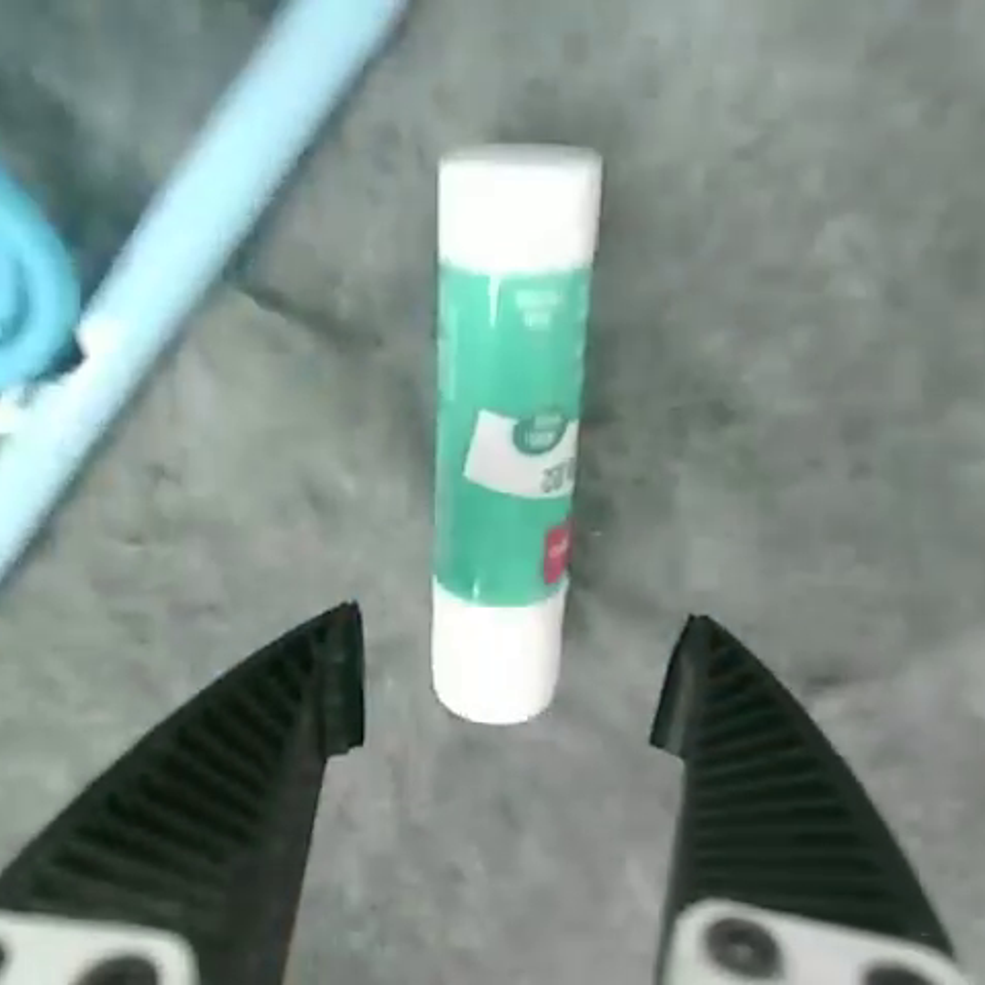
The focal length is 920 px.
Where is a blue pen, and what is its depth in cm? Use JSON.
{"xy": [165, 288], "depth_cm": 13.1}
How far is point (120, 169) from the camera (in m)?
0.130
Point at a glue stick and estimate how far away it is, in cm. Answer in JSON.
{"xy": [516, 411], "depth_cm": 12.6}
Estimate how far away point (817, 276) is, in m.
0.133
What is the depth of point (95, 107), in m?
0.126
